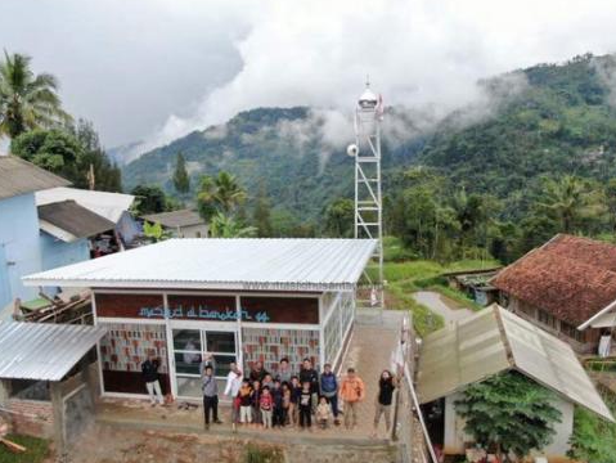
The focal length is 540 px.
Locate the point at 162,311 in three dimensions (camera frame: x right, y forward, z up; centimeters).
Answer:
(-309, 1146, -171)

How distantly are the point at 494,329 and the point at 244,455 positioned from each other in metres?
8.34

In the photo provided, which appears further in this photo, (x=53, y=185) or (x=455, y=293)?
(x=455, y=293)

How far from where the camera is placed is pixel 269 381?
10250mm

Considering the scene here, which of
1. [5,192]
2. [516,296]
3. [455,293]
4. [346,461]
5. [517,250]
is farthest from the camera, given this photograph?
[517,250]

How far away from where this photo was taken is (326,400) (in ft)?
33.8

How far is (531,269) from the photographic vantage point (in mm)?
28040

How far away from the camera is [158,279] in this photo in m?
10.7

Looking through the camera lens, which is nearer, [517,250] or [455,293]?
[455,293]

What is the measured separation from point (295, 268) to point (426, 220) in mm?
31574

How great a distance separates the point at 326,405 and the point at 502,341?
5.79 m

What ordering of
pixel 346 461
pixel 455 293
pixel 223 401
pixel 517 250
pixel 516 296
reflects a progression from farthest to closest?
1. pixel 517 250
2. pixel 455 293
3. pixel 516 296
4. pixel 223 401
5. pixel 346 461

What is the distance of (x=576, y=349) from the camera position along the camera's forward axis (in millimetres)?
22707

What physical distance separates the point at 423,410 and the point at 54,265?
12383 mm

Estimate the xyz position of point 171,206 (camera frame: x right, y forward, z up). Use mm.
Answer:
(-11558, 45753, 2113)

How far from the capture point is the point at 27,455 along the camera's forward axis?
1019 cm

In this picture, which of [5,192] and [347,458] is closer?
[347,458]

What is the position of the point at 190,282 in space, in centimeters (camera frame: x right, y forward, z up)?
(-228, 1050, -99)

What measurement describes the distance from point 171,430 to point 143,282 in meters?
2.96

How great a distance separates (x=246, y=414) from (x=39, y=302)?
820cm

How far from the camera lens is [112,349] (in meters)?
11.9

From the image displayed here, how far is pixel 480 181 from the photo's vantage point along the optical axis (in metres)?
63.5

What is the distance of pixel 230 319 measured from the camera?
1119 cm
